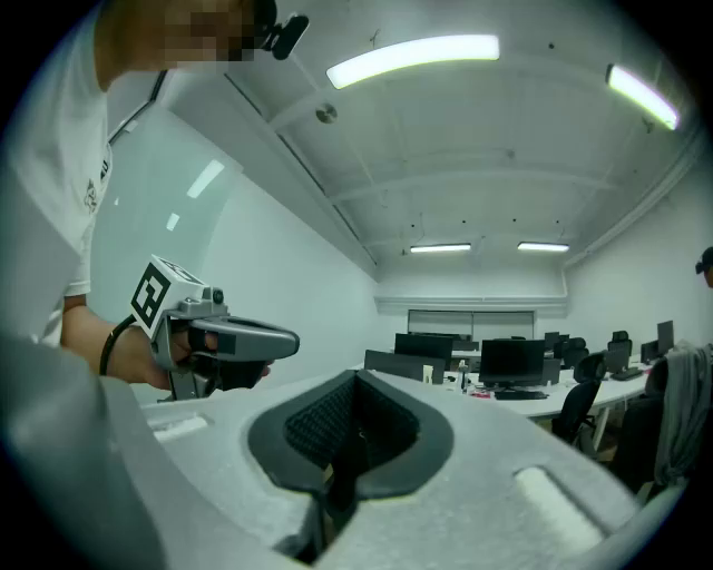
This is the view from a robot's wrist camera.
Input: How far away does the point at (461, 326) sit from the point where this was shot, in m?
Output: Approximately 4.294 m
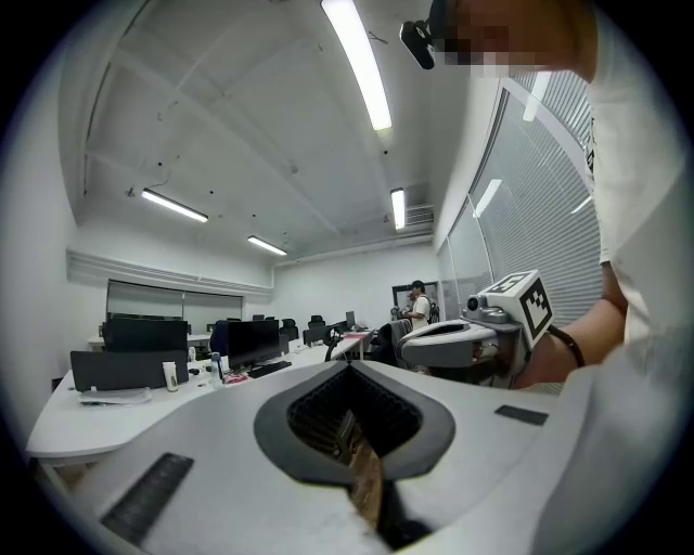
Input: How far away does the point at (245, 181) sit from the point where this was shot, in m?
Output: Approximately 2.437 m
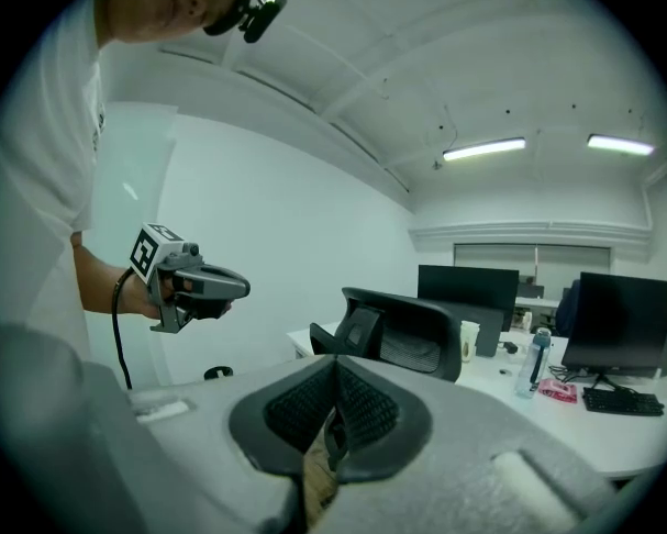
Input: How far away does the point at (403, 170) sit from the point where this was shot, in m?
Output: Approximately 3.414 m
